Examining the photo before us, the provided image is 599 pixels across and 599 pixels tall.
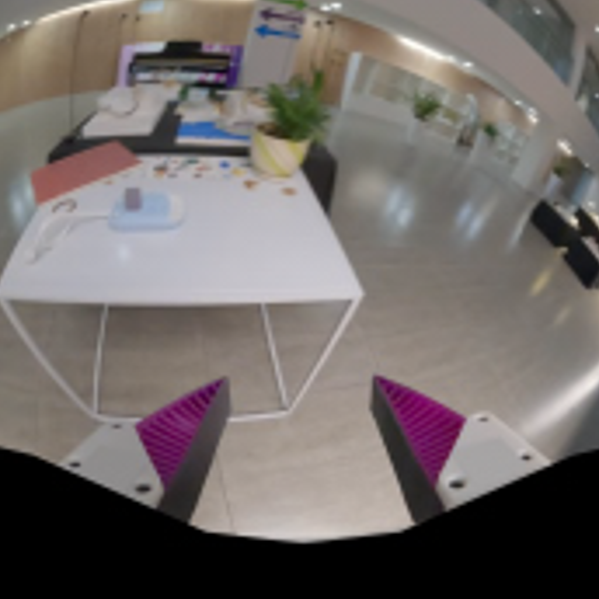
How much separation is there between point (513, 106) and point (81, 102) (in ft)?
33.732

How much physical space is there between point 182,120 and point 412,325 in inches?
68.08

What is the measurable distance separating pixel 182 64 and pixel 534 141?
7512mm

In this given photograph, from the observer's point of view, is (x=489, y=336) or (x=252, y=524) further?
(x=489, y=336)

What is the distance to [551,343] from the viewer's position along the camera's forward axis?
2065 mm

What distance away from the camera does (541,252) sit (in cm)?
343.4

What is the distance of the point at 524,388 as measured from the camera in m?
1.657

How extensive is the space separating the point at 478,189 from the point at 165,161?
5198 millimetres

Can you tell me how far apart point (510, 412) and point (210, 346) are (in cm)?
184.9

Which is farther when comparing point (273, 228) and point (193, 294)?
point (273, 228)

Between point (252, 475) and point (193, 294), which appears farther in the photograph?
point (252, 475)

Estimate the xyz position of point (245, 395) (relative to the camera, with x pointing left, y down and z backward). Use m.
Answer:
(0.237, 0.427, -1.289)

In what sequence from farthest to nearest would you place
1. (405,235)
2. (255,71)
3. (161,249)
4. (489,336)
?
1. (255,71)
2. (405,235)
3. (489,336)
4. (161,249)

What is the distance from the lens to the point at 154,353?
129.1 cm

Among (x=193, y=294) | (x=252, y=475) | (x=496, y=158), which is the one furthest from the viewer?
(x=496, y=158)

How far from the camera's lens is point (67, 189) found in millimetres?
629

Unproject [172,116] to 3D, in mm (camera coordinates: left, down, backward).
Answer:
(642, -888, -1214)

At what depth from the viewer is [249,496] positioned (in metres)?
1.009

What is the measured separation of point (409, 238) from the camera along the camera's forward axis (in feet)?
8.312

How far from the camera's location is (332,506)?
103.9cm

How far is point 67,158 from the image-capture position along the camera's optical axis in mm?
731

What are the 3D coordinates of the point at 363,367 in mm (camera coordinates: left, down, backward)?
(-335, 361, -1551)

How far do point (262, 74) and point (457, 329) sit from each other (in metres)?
3.592
